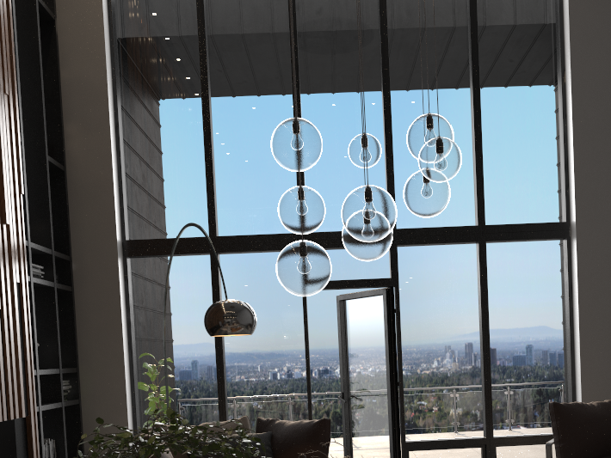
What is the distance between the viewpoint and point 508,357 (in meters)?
7.18

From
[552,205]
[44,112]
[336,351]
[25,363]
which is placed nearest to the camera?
[25,363]

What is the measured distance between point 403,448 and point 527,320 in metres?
1.75

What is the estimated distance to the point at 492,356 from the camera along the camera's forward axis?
7184mm

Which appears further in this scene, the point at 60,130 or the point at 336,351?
the point at 336,351

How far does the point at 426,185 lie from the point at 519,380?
4.05 metres

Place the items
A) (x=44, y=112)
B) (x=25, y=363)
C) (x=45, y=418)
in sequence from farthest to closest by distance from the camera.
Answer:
1. (x=44, y=112)
2. (x=45, y=418)
3. (x=25, y=363)

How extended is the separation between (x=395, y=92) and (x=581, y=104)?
5.74ft

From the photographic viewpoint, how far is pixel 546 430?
7047 mm

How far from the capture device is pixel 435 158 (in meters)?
3.25

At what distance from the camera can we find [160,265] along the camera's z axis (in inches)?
293

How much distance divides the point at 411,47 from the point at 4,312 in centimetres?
454

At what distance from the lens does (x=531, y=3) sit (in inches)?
304

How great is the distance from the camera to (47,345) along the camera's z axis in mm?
6602

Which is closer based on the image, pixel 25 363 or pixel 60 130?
pixel 25 363

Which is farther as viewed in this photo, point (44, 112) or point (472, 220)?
point (472, 220)

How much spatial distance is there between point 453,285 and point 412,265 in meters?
0.44

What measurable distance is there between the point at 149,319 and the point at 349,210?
4.57m

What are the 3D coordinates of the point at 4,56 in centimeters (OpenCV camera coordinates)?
(-208, -116, 578)

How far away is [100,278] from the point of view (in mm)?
7173

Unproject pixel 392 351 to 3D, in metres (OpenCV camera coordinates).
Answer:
(0.84, 1.17, 7.21)

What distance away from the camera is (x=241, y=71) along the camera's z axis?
7.72 meters

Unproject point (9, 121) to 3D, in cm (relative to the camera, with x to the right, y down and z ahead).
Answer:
(-209, -73, 577)
